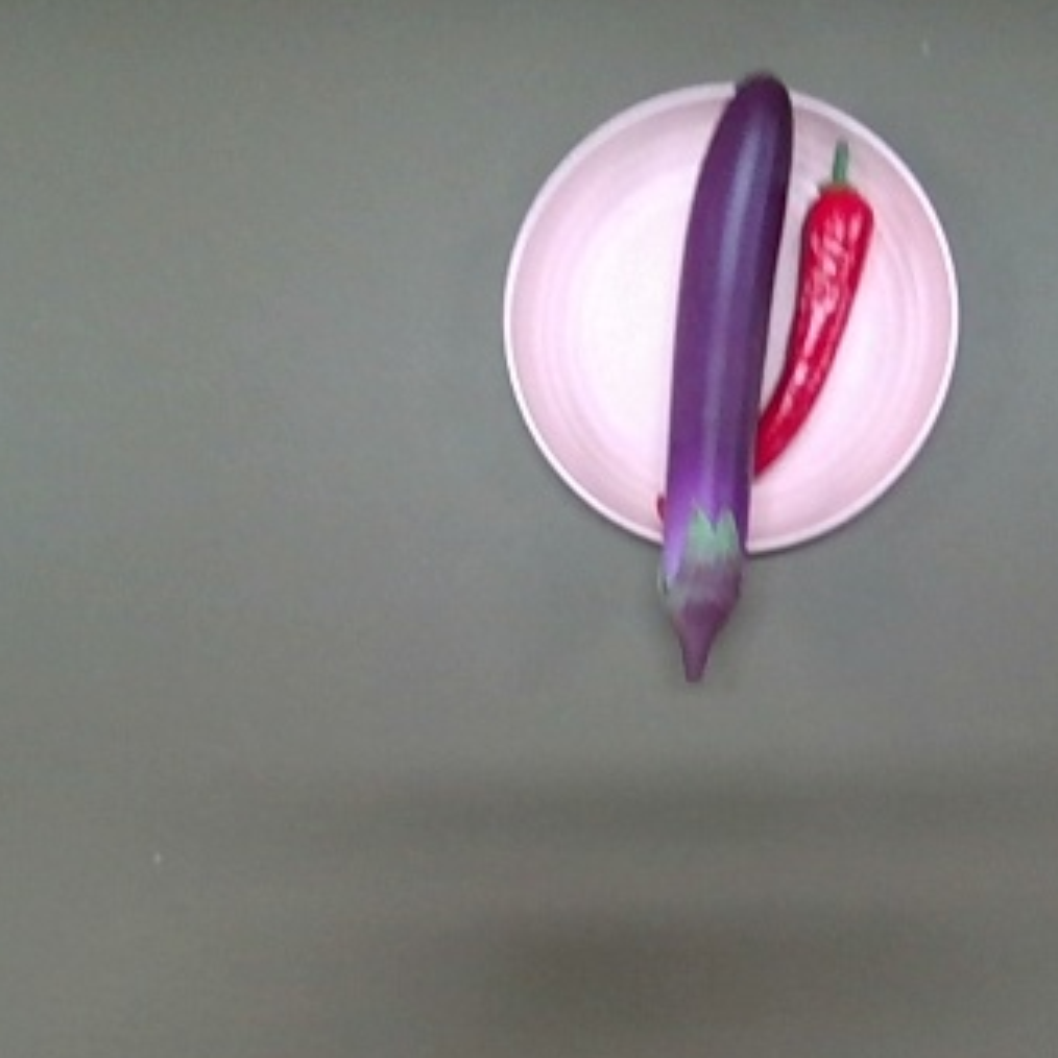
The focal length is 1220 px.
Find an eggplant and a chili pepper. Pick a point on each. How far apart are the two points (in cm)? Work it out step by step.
Eggplant: at (727, 333), depth ~ 48.9 cm
Chili pepper: at (815, 311), depth ~ 52.0 cm
Difference in the image plane ~ 4.4 cm
Depth difference = 52.0 - 48.9 = 3.1 cm
Straight-line distance = sqrt(difference in the image plane**2 + depth difference**2) = sqrt(4.4**2 + 3.1**2) = 5.4 cm
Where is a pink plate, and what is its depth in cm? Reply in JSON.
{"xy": [577, 333], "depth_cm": 54.8}
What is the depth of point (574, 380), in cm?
54.8
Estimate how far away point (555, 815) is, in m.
0.579
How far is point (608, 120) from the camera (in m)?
0.543
